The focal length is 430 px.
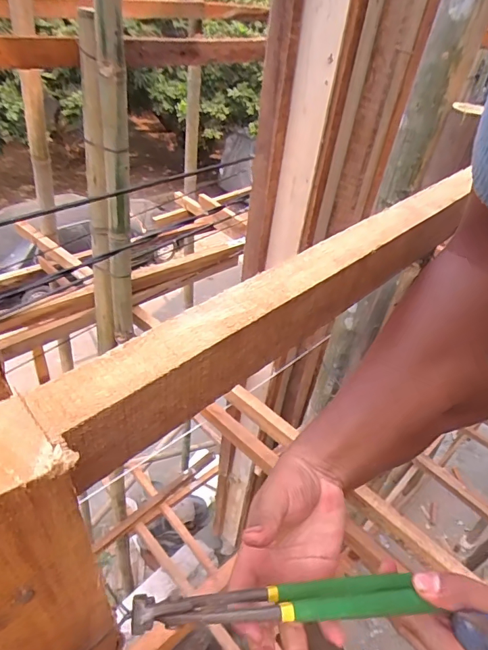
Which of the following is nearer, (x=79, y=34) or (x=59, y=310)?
(x=79, y=34)

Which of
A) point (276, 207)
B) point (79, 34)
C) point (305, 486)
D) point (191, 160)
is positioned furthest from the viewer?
point (191, 160)

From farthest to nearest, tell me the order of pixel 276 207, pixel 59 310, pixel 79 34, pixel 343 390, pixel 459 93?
pixel 59 310 > pixel 276 207 > pixel 79 34 > pixel 459 93 > pixel 343 390

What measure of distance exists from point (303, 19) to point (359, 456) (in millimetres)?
925

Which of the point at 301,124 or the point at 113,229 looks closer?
the point at 301,124

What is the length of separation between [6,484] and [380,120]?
1.24 meters

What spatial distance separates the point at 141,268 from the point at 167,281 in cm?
13.2

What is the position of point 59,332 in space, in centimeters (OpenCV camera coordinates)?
(-59.2, 2.3, 137.3)

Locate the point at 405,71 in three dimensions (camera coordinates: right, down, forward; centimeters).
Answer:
(42.0, -65.7, 110.9)

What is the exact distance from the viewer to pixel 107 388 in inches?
8.38

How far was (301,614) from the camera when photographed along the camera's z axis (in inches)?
10.80

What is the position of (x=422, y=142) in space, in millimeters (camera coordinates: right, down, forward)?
(263, -268, 629)

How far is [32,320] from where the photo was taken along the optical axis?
127.5 cm

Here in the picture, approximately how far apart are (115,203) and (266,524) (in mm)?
971

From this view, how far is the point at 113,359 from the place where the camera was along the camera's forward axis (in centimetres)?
22.8

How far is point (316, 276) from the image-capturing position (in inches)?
12.22

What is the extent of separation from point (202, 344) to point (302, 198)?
99.5 centimetres

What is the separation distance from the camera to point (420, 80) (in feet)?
1.93

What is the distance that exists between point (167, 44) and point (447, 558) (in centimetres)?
137.4

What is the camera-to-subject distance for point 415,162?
641mm

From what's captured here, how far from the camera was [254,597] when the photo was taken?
1.004 feet

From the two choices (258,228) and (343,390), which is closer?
(343,390)

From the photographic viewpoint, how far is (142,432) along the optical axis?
239mm
